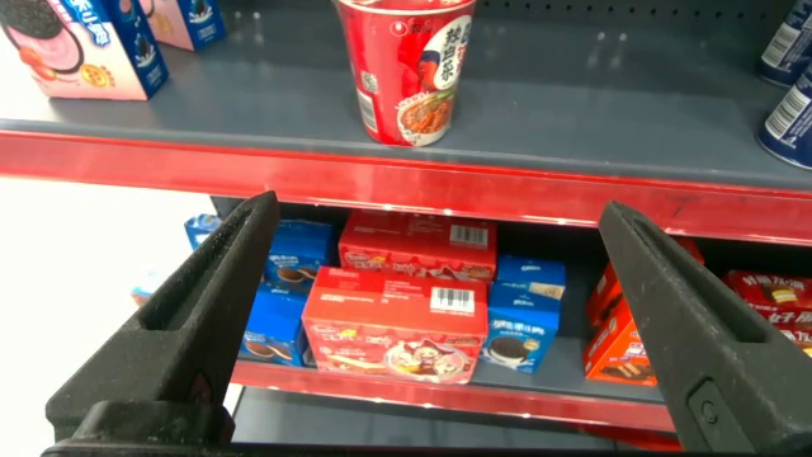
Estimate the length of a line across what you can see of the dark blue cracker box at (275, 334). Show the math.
Real size: about 11.2 cm
Edge pixels: (271, 362), (283, 290)
Size in pixels = sqrt((283 - 271)^2 + (362 - 290)^2) = 73 px
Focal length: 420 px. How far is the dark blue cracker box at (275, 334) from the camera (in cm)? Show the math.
Distance from the camera = focal length * real size / size in pixels = 420 * 11.2 / 73 = 64.4 cm
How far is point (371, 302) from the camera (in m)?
0.550
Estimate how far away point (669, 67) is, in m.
0.419
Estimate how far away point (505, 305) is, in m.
0.573
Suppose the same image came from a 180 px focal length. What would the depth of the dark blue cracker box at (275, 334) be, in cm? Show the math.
Distance from the camera = focal length * real size / size in pixels = 180 * 11.2 / 73 = 27.6 cm
